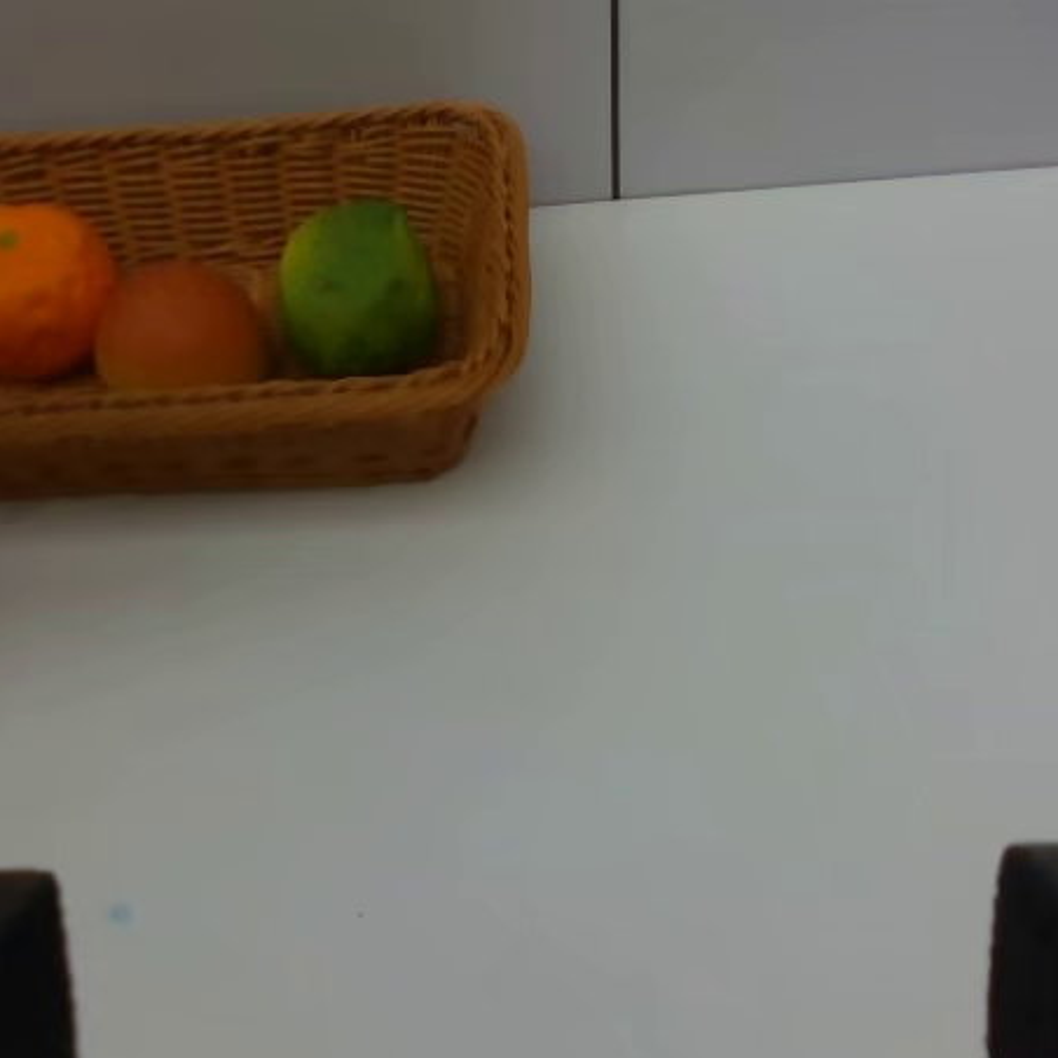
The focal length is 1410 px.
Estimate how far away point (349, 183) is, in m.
0.63
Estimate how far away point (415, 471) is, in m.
0.54
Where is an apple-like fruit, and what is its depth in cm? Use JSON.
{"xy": [183, 328], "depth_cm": 53.4}
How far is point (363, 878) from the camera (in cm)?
42.9
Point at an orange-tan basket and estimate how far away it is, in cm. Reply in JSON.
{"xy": [157, 448], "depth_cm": 52.0}
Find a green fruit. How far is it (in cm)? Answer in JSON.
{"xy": [354, 286], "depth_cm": 53.0}
